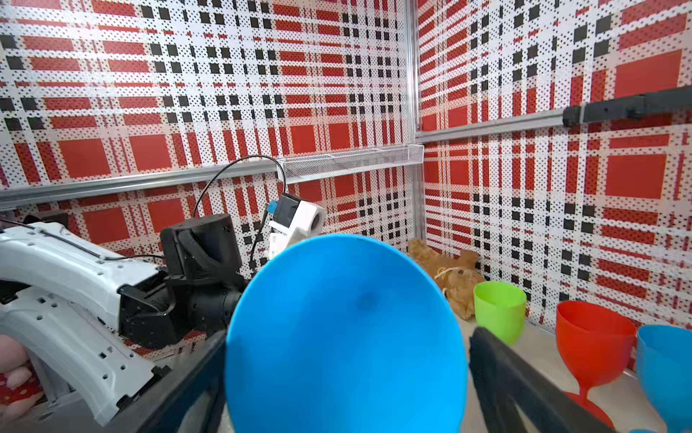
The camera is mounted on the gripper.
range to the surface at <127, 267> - 29.3cm
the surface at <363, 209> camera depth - 82.6cm
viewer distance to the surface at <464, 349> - 8.1cm
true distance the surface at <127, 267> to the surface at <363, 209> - 62.6cm
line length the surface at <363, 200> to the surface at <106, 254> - 63.1cm
